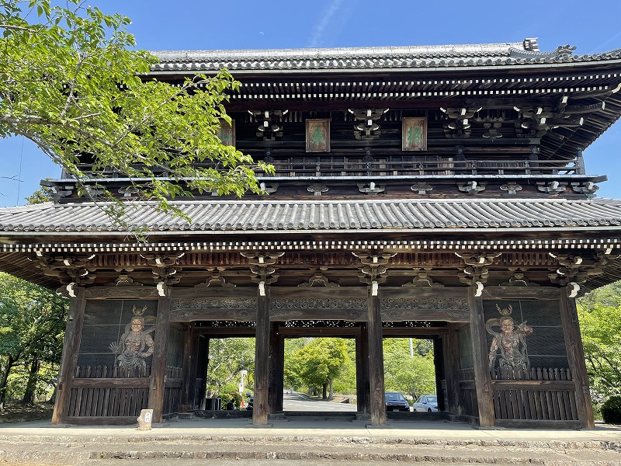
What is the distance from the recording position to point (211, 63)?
12484 millimetres

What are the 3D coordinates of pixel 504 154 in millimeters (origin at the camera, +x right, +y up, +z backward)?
(5687, 2291, -12406)

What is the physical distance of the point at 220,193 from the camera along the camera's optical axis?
25.6ft

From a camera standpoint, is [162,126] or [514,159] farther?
[514,159]

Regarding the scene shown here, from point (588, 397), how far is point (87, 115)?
11538mm

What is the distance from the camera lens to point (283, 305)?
405 inches

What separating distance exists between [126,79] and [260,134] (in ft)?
20.6

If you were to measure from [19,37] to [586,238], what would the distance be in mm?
10630

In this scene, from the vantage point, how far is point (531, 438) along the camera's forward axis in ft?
26.1

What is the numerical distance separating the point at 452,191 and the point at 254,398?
748cm

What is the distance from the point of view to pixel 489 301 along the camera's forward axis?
34.0ft

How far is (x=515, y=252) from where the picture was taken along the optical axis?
32.1ft

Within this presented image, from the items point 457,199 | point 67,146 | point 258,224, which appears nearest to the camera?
point 67,146

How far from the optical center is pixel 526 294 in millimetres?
10273

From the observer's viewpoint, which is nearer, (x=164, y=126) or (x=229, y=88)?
(x=164, y=126)

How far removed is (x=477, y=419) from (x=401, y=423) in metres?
1.86

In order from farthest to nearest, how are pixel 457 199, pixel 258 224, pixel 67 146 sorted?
pixel 457 199, pixel 258 224, pixel 67 146

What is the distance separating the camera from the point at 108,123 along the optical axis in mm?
6098

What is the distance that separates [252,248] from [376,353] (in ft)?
12.4

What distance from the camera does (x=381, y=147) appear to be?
1252 centimetres

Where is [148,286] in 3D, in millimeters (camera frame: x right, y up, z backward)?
(-4046, -1349, -10562)

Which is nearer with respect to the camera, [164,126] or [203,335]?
[164,126]

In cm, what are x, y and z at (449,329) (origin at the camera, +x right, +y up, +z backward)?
(402, -280, -1225)
